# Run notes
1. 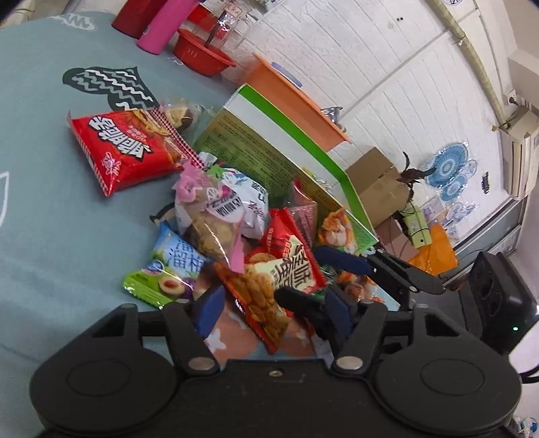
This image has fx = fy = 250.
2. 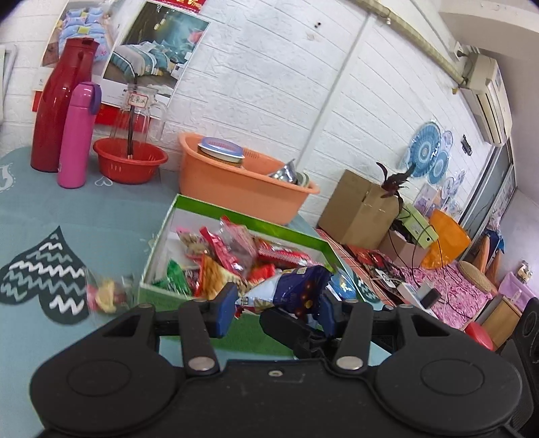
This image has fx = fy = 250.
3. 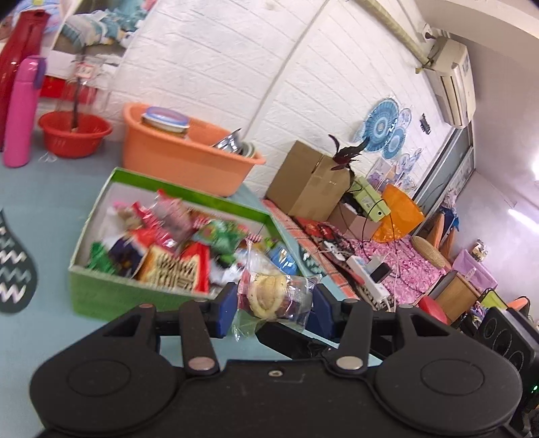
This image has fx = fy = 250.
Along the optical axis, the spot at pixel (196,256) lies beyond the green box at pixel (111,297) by 7.2 centimetres.
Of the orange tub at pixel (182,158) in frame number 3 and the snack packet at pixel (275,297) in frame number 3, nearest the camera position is the snack packet.
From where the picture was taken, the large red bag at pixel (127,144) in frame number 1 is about 15.9 centimetres away.
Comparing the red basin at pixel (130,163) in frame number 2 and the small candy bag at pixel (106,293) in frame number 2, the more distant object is the red basin.
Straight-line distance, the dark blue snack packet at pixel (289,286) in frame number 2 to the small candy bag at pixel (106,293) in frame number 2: 18.5 centimetres.
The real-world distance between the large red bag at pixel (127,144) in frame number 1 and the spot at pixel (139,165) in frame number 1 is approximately 2.1 centimetres.
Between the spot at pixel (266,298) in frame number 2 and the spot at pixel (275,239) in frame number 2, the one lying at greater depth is the spot at pixel (275,239) in frame number 2.
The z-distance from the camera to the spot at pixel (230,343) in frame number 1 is 15.9 centimetres.
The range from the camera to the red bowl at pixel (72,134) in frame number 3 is 32.0 centimetres.
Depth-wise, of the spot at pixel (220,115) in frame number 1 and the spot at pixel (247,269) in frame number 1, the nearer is the spot at pixel (247,269) in frame number 1.
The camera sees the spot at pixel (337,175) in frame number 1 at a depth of 49.6 centimetres.
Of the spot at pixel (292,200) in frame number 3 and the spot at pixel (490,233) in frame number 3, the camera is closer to the spot at pixel (292,200) in frame number 3.
